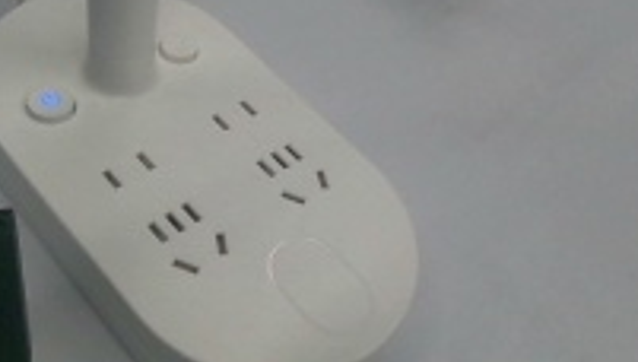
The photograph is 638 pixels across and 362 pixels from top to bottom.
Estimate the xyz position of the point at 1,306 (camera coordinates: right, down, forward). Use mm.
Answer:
(-37, 15, 79)

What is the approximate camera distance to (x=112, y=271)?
19.3 centimetres

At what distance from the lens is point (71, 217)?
201 mm

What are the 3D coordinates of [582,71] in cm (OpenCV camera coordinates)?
(13.4, -5.6, 35.7)

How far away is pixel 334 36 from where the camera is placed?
12.86 inches

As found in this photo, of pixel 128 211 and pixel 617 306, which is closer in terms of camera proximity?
pixel 128 211

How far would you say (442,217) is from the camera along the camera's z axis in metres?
0.28

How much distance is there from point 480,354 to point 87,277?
135mm

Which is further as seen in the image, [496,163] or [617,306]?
[496,163]

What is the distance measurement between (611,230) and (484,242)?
0.06m

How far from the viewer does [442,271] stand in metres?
0.26

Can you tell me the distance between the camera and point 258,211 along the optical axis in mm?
218

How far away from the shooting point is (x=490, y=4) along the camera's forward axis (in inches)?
14.72

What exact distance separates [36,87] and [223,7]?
117 mm

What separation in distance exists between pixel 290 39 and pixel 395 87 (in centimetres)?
5.3

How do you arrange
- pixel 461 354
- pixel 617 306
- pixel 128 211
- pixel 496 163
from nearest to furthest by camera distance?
pixel 128 211, pixel 461 354, pixel 617 306, pixel 496 163

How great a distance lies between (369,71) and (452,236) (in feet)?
0.30

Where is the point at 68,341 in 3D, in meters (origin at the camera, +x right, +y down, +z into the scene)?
(-0.077, 0.049, 0.207)

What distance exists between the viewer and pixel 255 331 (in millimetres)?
193

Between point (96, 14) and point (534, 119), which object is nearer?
point (96, 14)

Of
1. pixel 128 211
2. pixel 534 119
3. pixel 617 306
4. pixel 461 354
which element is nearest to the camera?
pixel 128 211

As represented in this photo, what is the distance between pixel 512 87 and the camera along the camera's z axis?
335 mm

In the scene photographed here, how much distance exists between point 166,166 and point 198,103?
0.03 metres
